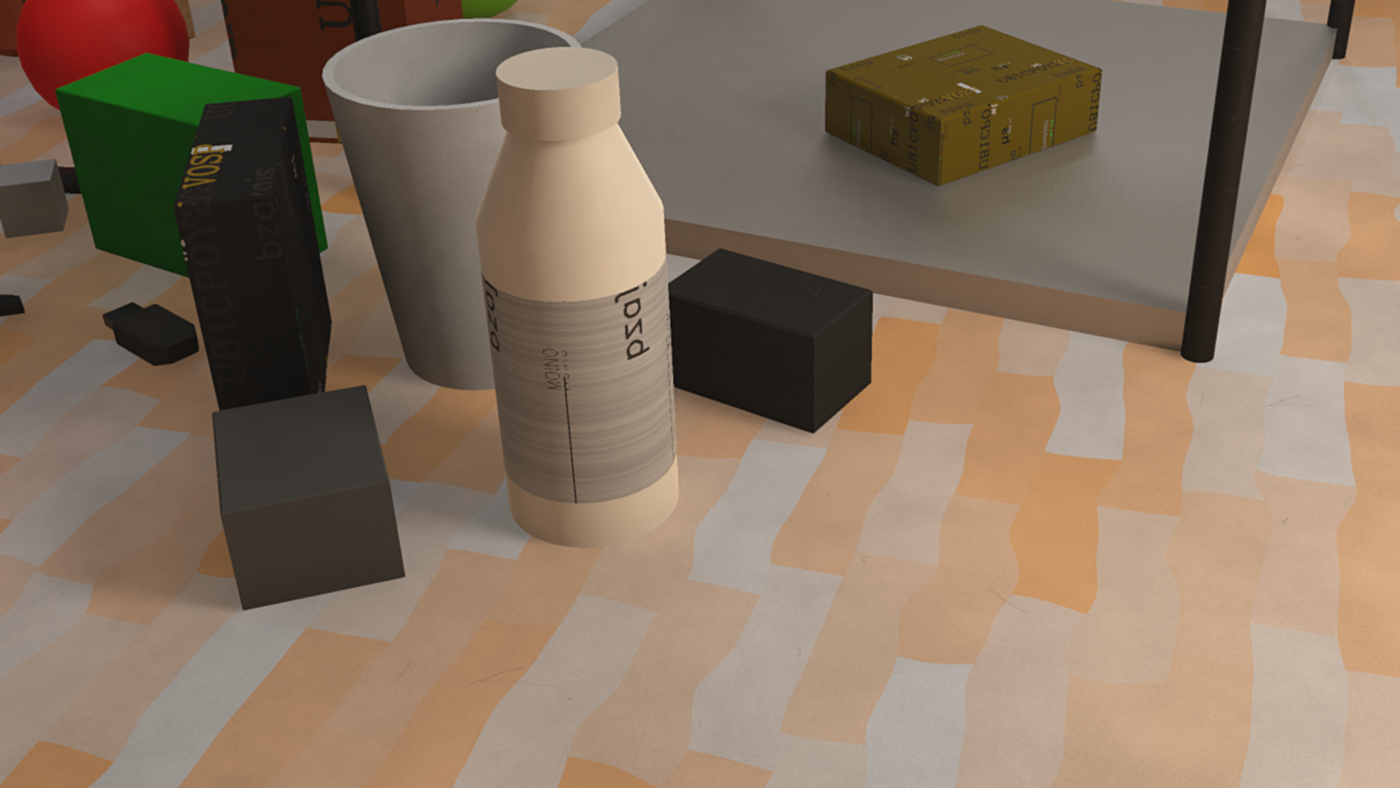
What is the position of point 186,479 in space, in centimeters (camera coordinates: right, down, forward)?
(-15.3, 2.5, 48.5)

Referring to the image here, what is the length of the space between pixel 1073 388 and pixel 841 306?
3.19 inches

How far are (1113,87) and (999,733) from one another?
1.255 feet

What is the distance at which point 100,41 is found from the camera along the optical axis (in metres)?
0.689

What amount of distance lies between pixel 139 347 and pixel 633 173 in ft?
0.717

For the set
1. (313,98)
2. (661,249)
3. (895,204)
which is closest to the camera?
(661,249)

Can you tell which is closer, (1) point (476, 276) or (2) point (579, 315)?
(2) point (579, 315)

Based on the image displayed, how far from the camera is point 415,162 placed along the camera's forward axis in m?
0.471

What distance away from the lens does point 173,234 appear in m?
0.589

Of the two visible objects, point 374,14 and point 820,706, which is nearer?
point 820,706

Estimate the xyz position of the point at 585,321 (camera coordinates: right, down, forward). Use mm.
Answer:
(-29, -18, 411)

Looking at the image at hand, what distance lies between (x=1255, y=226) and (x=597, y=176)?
0.304 m

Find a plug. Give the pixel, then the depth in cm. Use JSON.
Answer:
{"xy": [152, 333], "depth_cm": 54.2}

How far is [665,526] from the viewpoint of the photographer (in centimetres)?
45.5

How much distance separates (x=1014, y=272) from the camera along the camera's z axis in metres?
0.546

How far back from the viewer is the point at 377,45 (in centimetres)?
51.4

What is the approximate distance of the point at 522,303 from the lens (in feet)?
1.350

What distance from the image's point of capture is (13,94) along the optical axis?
2.518 feet

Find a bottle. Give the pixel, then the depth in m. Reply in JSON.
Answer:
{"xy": [577, 307], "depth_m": 0.409}
